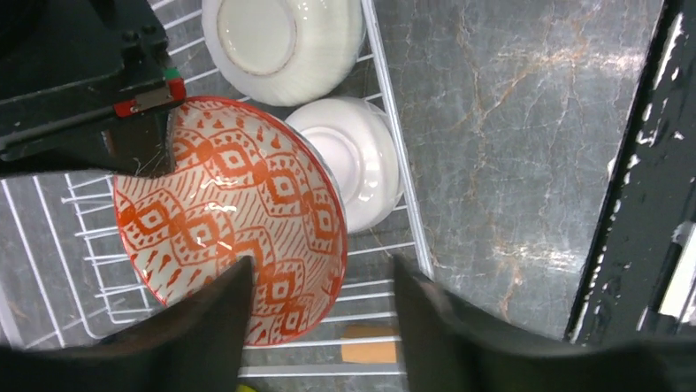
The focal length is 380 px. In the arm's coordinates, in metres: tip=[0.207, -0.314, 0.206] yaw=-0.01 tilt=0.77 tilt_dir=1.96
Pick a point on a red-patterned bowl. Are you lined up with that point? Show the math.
Red-patterned bowl: at (229, 203)
Where the gripper would land if lowered vertically: (343, 244)
Error right in the image ≈ -0.055 m
Error up in the image ≈ 0.016 m
Image right, in the arm's axes = (cos(yaw), sin(yaw)) = (cos(-0.01), sin(-0.01)) = (1.000, -0.010)
Image up, in the arm's axes = (-sin(yaw), cos(yaw)) = (0.010, 1.000)
Move = error right × image right + error up × image up = -0.055 × (1.000, -0.010) + 0.016 × (0.010, 1.000) = (-0.055, 0.017) m
Target = tip + move = (0.207, -0.314) + (-0.055, 0.017) = (0.152, -0.297) m
Length of the move = √((-0.055)² + 0.017²) = 0.058 m
Lined up (within 0.02 m)? 0.058 ≥ 0.02, so no
